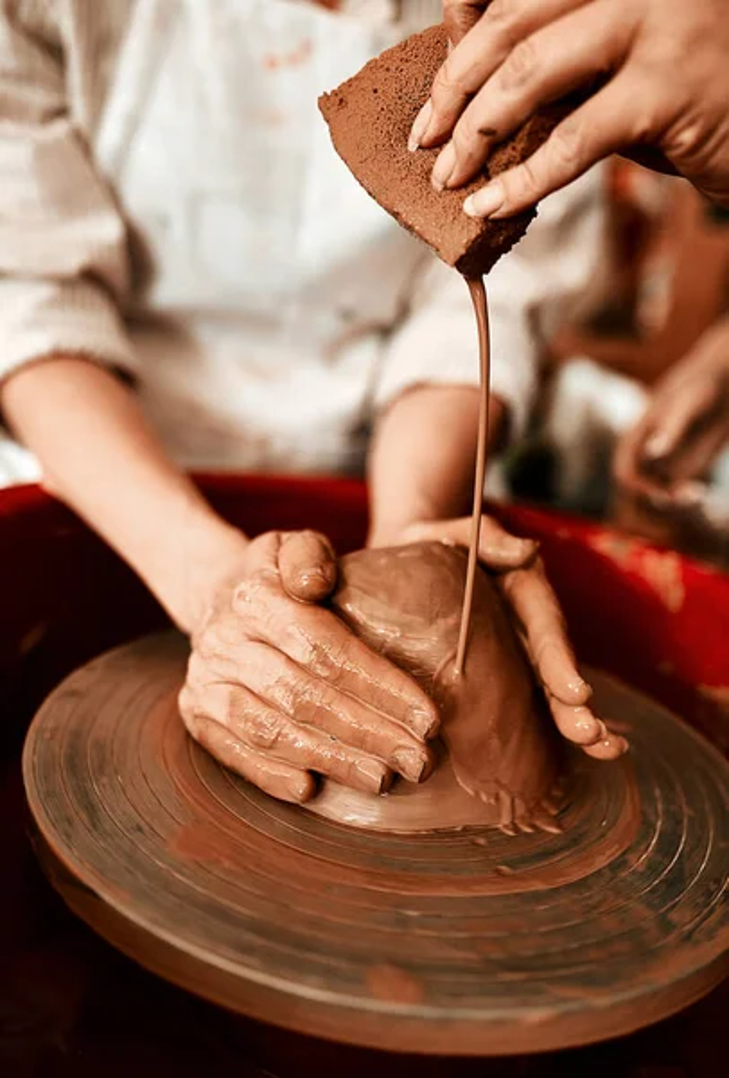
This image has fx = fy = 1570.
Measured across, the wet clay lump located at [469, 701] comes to 14.3 centimeters.
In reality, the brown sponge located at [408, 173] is 10.2 centimeters wide.
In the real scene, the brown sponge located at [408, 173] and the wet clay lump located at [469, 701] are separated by 28.3 centimeters, point to point.
